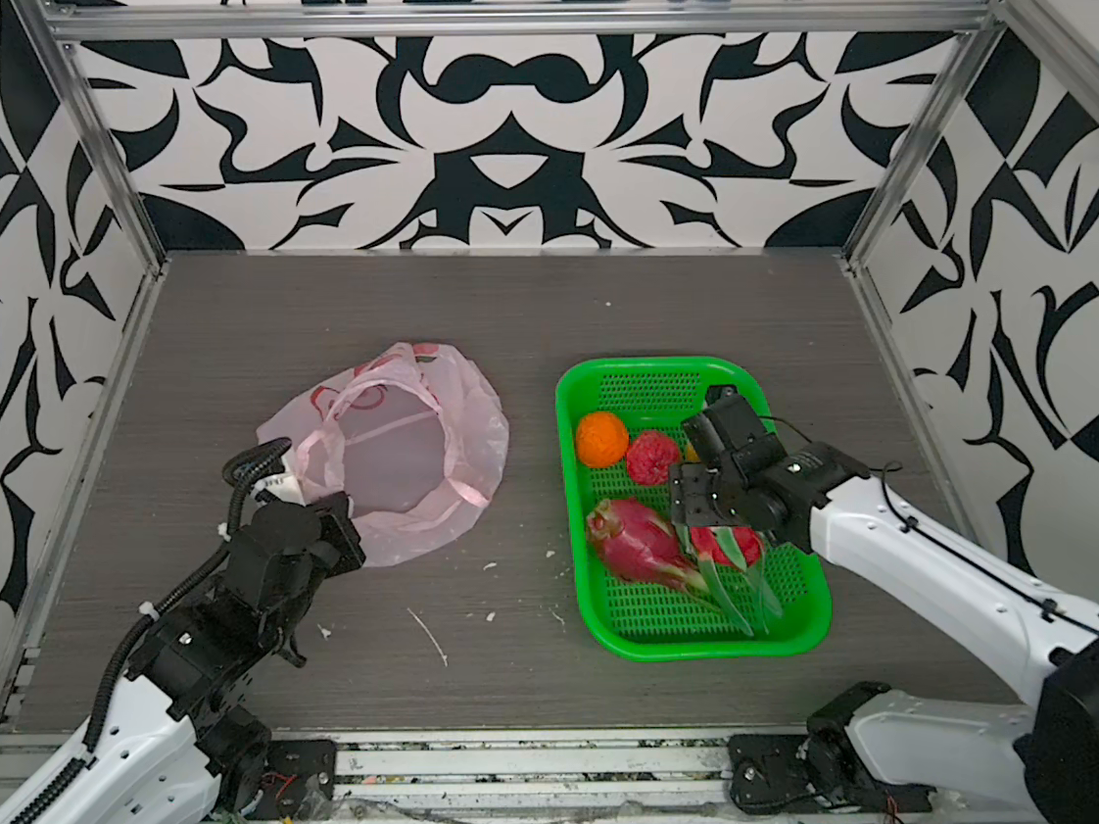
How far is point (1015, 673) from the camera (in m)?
0.457
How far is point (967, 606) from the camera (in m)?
0.482
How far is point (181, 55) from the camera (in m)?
1.015
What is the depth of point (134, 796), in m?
0.585
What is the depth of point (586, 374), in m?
0.975
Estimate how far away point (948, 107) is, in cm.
104.6
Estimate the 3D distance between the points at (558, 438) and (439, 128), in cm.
50.5
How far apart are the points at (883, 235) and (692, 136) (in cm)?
37.4
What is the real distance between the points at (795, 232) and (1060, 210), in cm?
41.7
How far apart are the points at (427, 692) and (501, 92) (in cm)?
78.2
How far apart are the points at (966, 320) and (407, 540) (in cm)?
80.3
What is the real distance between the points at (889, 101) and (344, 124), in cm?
79.4
